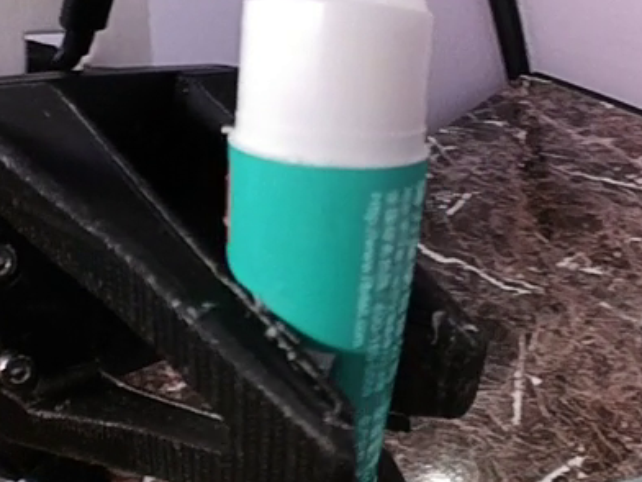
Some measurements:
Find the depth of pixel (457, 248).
56 centimeters

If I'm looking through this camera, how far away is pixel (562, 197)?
55 centimeters

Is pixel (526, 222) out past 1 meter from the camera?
nope

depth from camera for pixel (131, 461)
7 centimeters

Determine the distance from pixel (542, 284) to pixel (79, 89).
46 centimeters

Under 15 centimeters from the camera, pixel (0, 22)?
yep

